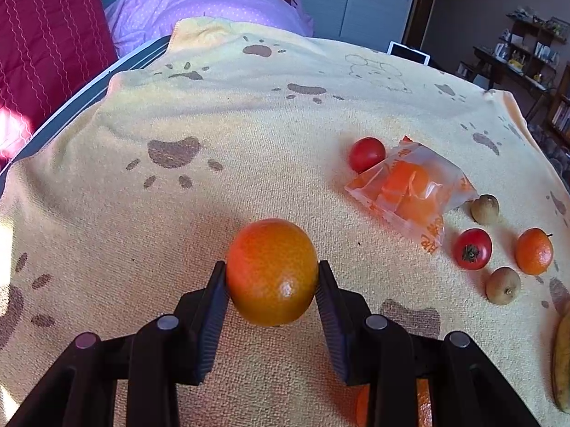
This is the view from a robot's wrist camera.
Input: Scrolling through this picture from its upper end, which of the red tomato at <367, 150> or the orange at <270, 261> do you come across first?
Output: The red tomato.
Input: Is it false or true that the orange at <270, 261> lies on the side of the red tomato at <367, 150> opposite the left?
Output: False.
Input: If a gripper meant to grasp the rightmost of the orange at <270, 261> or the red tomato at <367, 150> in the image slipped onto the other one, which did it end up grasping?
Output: The orange.
